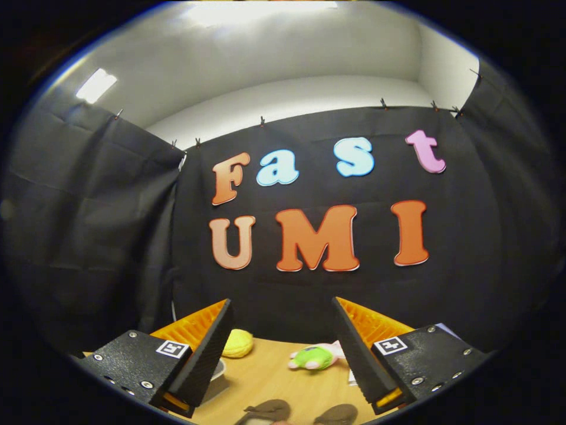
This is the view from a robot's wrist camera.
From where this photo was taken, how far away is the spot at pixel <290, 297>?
About 30.7 in from the camera.
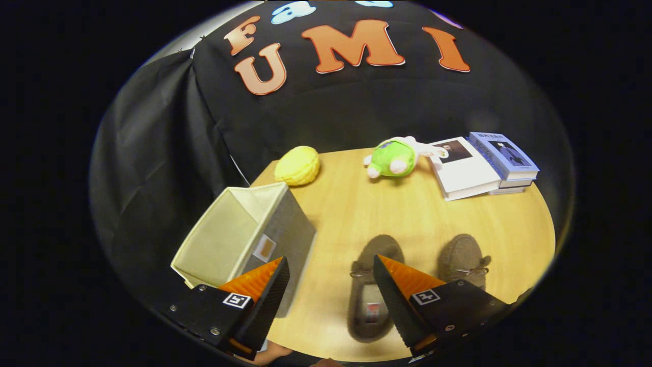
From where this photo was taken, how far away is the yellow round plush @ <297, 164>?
About 20.2 in from the camera.
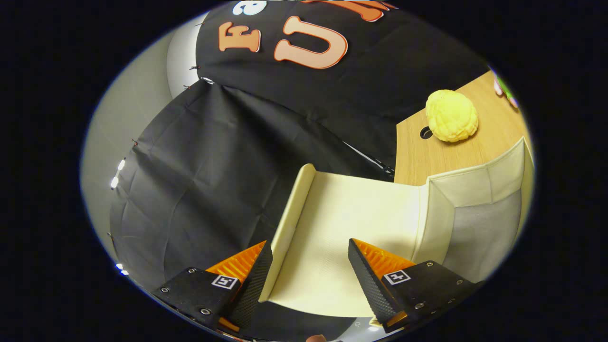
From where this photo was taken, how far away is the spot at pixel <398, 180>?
About 18.1 in from the camera.
